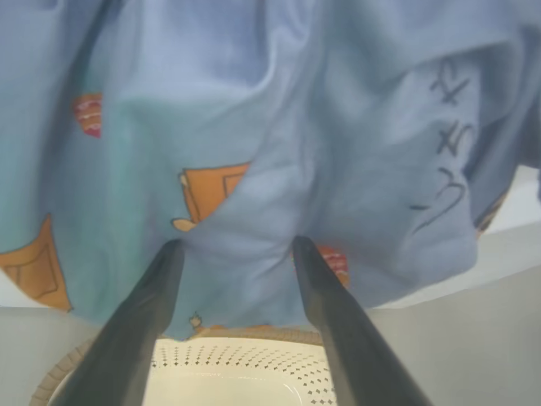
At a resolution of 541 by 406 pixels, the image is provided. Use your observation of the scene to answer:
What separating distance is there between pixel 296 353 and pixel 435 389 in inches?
10.25

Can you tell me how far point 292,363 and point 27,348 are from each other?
0.309 m

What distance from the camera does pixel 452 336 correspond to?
43.3cm

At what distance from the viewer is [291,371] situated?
1.011 feet

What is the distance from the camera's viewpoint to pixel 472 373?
16.14 inches

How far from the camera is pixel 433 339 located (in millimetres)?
423

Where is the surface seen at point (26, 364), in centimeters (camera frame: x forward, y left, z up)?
(28.3, 28.1, -18.8)

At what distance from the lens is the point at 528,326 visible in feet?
1.559

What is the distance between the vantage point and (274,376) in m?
0.331

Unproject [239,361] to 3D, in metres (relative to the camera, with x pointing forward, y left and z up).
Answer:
(0.302, 0.035, -0.176)

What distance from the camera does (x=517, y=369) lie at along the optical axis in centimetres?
42.8

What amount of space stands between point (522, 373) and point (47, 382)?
0.615 m

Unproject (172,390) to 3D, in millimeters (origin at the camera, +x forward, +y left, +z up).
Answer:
(310, 115, -220)

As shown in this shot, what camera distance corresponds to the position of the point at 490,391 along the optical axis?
402 mm

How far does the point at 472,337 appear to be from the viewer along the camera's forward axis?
440 millimetres
